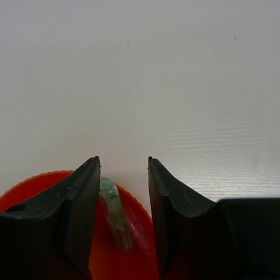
(1) left or right for the orange organiser at pixel (22, 192)
Tell me briefly.
Solution: From what I can see, left.
(2) depth from camera for the orange organiser at pixel (22, 192)
Tell me briefly.
Solution: Roughly 187 mm from the viewpoint.
